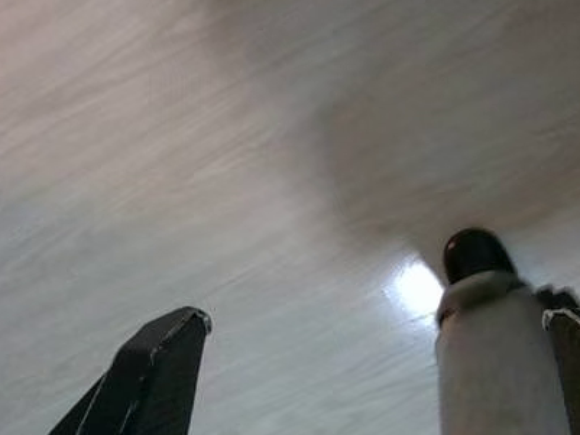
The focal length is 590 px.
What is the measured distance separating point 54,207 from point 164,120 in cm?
15.0

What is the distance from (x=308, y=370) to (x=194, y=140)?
26.8 centimetres

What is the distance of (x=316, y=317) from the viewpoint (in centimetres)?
61.5

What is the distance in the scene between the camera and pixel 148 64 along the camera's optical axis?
604mm

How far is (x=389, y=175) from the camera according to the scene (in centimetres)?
57.8

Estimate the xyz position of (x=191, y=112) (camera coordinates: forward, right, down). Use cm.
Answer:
(60.2, -9.7, -10.6)

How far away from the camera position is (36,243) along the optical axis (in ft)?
2.111

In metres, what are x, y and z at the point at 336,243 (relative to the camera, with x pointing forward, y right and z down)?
(0.599, 0.048, 0.026)

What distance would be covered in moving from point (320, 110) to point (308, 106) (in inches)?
0.48

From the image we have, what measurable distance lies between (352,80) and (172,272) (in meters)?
0.269

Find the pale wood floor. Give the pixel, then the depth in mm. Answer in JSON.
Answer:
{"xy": [305, 81], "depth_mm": 577}

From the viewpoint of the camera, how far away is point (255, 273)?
2.019 ft

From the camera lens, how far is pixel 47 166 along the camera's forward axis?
63.1cm

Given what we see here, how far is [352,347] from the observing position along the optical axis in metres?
0.613

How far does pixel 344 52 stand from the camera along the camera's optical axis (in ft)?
1.874
